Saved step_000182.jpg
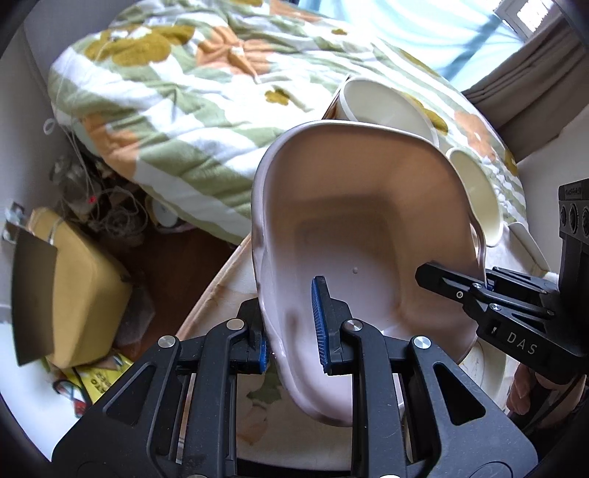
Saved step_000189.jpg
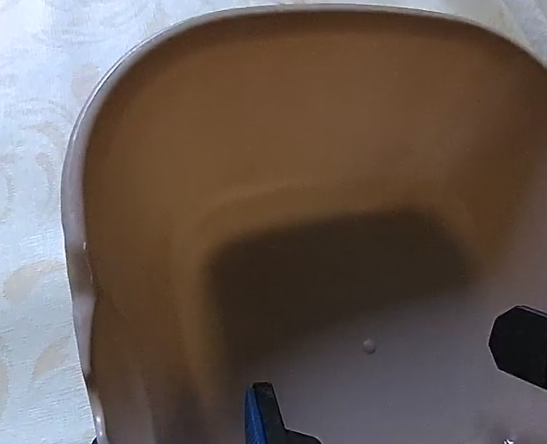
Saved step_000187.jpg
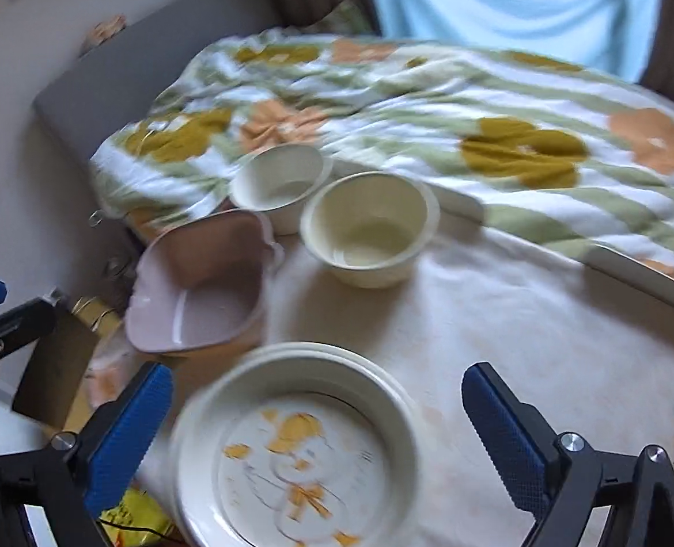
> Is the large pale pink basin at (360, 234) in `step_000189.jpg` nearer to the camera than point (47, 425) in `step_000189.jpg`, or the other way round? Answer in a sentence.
I'd say point (47, 425) in `step_000189.jpg`.
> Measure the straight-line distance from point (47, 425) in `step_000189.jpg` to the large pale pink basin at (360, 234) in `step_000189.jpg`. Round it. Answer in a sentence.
It's about 5 inches.
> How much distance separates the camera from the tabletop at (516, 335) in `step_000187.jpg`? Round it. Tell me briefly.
Approximately 10 inches.
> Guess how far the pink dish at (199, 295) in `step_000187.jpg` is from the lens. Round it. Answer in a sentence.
Its depth is about 14 inches.
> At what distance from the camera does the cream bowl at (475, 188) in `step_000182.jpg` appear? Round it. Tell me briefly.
Somewhere near 9 inches.
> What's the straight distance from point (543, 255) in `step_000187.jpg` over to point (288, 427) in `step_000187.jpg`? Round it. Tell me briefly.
~11 inches
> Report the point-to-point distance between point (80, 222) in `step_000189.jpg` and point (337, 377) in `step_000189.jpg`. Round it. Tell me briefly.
4 inches
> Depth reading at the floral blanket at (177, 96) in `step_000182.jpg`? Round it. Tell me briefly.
Depth: 17 inches.
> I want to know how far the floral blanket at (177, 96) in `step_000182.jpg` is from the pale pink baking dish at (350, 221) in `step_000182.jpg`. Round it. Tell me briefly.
About 20 inches.
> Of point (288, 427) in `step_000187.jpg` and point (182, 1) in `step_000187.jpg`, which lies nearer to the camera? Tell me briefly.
Point (288, 427) in `step_000187.jpg`, it seems.
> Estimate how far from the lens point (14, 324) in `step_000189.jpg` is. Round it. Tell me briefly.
Roughly 5 inches from the viewpoint.
